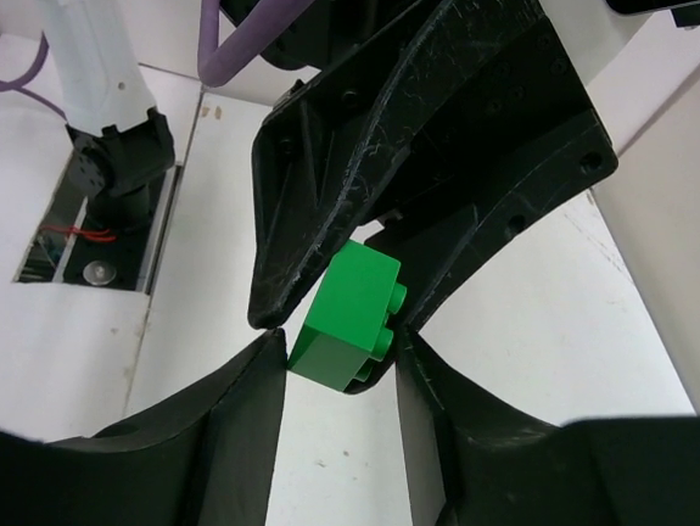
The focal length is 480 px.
At what distance from the camera does the surface at x=695, y=7 appear? [centimeters] Round it. Leave out the unit. 14
Please report the distance between the lens and the surface at x=459, y=322. [centimeters] Round it. Leave out the unit. 60
Find the real distance, not the image one, between the surface at x=678, y=37 and the surface at x=184, y=62. [centimeters] Round it. Leave out the unit. 74
How far away does the surface at x=184, y=62 sit from the point where this was shot? [centimeters] Round it. Leave out the unit. 72
